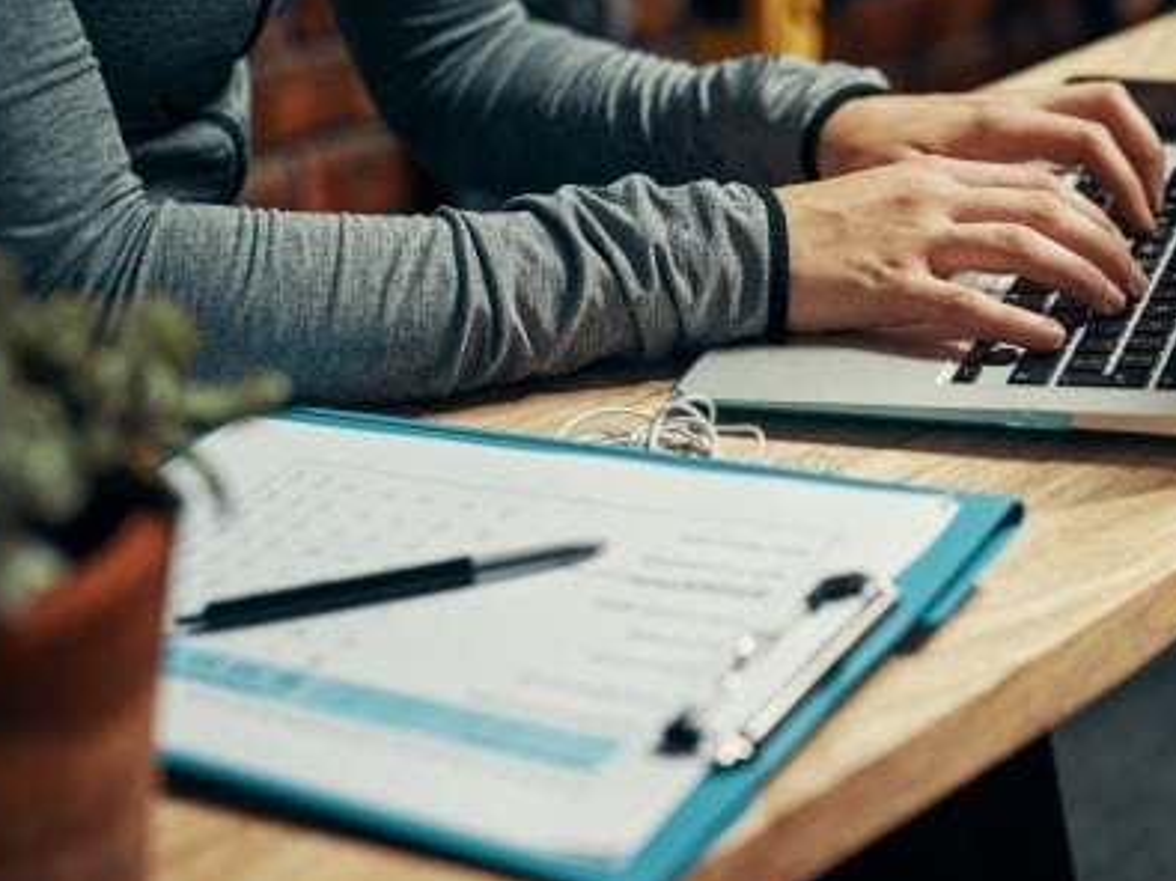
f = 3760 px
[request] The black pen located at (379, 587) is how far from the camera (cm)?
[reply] Close to 124.5 centimetres.
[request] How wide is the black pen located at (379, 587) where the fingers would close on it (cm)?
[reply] Looks like 0.9 centimetres.
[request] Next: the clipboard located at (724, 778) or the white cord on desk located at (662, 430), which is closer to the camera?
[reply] The clipboard, I think.
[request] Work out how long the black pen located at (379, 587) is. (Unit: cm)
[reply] My estimate is 14.3 centimetres.
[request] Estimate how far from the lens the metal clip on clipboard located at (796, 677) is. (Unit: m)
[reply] Roughly 1.196 metres.
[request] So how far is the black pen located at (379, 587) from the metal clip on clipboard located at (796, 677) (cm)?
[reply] The distance is about 14.9 centimetres.
